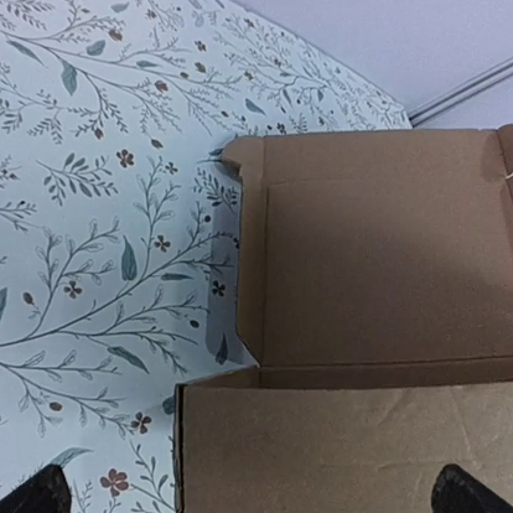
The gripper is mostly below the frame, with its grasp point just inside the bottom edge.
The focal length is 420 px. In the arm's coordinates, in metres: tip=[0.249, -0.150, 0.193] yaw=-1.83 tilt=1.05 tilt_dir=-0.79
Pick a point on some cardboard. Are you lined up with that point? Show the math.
Cardboard: at (412, 278)
Spot straight below the gripper: (45, 456)
Gap right in the picture ≈ 0.241 m
Gap up in the picture ≈ 0.149 m
Picture right, in the arm's axes = (cos(yaw), sin(yaw)) = (cos(-1.83), sin(-1.83)) = (-0.256, -0.967)
Picture up, in the arm's axes = (-sin(yaw), cos(yaw)) = (0.967, -0.256)
Move = gap right · picture right + gap up · picture up = 0.241 · (-0.256, -0.967) + 0.149 · (0.967, -0.256) = (0.082, -0.271) m
New position = tip + move = (0.249, -0.150) + (0.082, -0.271) = (0.331, -0.421) m
Distance to move = √(0.082² + (-0.271)²) = 0.283 m
Lined up (within 0.02 m)? 0.283 ≥ 0.02, so no
